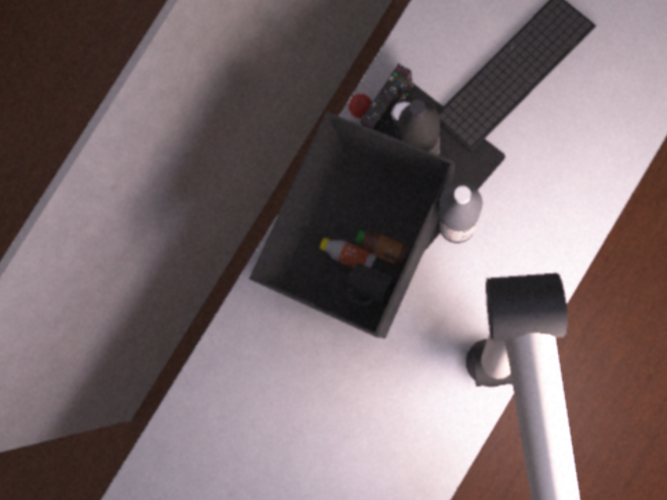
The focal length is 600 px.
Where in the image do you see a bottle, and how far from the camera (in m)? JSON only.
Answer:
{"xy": [459, 212], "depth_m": 1.189}

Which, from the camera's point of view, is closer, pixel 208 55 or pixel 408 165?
pixel 408 165

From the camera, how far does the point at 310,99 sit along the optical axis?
220.1cm

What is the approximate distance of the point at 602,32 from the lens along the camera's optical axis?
4.808 ft

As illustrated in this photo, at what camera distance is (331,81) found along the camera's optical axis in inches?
89.86

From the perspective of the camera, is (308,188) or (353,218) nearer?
(308,188)

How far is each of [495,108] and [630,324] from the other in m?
1.058

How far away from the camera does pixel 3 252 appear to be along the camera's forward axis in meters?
2.499

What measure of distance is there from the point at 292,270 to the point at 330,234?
12.8 cm

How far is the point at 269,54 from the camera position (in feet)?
5.808

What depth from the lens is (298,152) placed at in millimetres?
2353

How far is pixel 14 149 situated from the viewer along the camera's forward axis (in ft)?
8.413

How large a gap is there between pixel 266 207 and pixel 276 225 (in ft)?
3.471

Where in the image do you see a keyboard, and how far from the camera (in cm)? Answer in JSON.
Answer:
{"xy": [514, 72], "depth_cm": 146.8}

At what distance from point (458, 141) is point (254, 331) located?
0.688m

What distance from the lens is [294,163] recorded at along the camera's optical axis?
2349mm

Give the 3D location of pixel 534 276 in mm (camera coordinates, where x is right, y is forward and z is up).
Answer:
(262, 775, -34)

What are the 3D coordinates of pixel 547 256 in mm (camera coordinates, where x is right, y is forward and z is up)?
(508, 1403, -16)

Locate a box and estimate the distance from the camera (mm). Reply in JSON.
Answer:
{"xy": [387, 98], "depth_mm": 1435}
